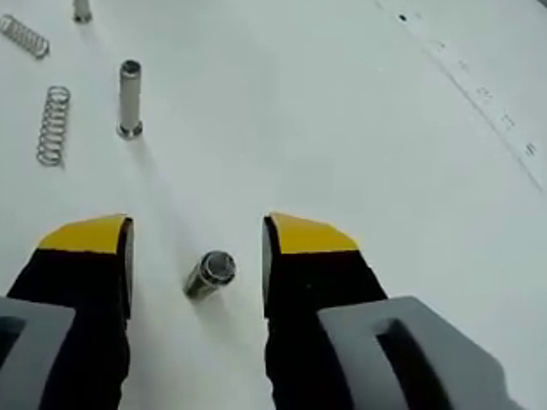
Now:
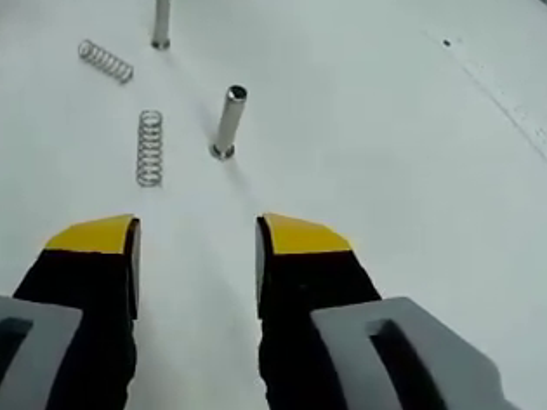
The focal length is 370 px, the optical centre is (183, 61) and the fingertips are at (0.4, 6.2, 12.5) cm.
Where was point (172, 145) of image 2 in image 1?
[77, 122]
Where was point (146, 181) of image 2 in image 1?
[48, 160]
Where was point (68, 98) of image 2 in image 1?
out of view
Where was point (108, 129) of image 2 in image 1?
[20, 106]
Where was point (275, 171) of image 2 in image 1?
[199, 151]
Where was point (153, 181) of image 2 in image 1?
[55, 160]
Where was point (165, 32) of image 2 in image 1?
[87, 5]
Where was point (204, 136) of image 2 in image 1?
[114, 114]
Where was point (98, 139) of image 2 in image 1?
[7, 116]
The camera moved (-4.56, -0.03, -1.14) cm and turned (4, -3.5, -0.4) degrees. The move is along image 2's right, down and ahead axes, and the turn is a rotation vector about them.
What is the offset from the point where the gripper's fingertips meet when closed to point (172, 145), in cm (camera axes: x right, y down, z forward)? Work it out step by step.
Match in image 1: (77, 122)
Lens distortion: small
Corrected for the turn = (77, 122) rotated by (-4, 3.5, 0.4) degrees = (99, 147)
Disparity in x = 99 - 172 = -73 px
Pixels from centre = 99 - 183 = -84 px
Depth = (focal length * move right - pixels from centre * move ahead) / disparity = (370 * (-4.56) - (-84) * (-1.14)) / (-73) = (-1687.2 - 95.76) / (-73) = -1782.96 / (-73) = 24.4 cm
Right of the camera = (x - centre x) * depth / focal length = (172 - 183) * 24.4 / 370 = -0.7 cm
Down from the camera = (y - centre y) * depth / focal length = (145 - 61) * 24.4 / 370 = 5.5 cm
Offset = (right, down, depth) - fingertips = (-0.7, 5.5, 24.4) - (0.4, 6.2, 12.5) = (-1.1, -0.7, 11.9) cm
If I closed now, would that point be between the fingertips? no
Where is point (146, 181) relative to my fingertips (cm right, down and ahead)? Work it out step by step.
Match in image 1: (48, 160)
Lens distortion: too large to triangulate
Depth ≈ 21.8 cm
Right of the camera ≈ -2.3 cm
Down from the camera ≈ 7.4 cm
Offset = (right, down, depth) - fingertips = (-2.3, 7.4, 21.8) - (0.4, 6.2, 12.5) = (-2.7, 1.2, 9.3) cm
If I closed now, would that point be between the fingertips? no
